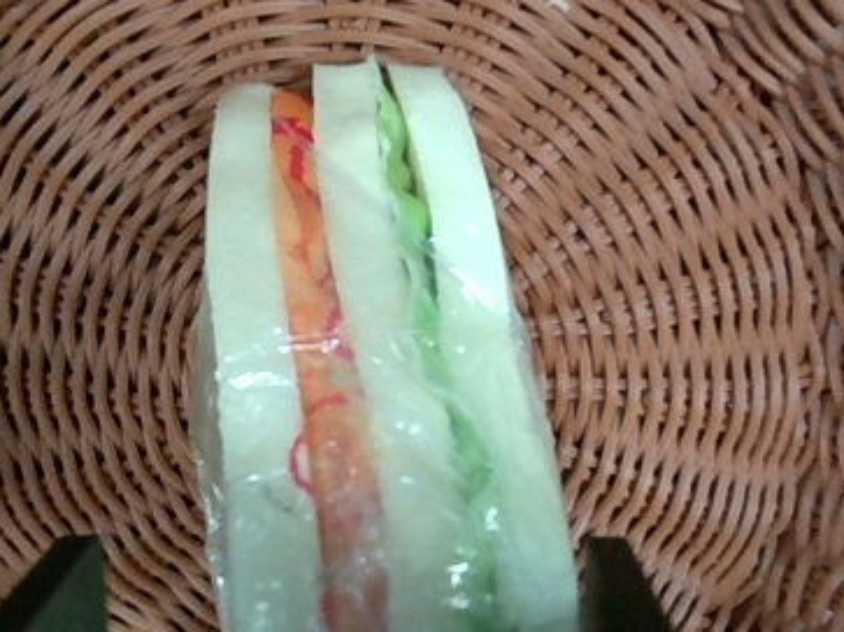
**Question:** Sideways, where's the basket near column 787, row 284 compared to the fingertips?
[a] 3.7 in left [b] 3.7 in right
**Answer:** b

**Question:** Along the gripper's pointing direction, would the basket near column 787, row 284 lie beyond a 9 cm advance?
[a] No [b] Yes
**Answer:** a

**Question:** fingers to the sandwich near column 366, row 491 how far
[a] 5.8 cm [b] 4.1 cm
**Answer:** b

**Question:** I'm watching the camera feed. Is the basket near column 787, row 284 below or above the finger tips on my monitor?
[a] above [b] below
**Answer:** a

